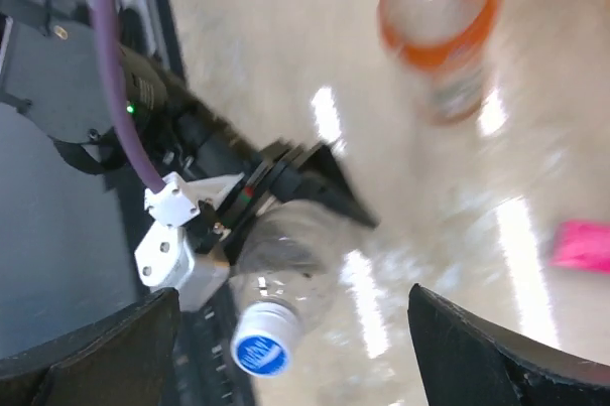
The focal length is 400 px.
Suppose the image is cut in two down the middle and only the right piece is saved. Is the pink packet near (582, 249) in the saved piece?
yes
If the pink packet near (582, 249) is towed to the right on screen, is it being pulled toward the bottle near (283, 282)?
no
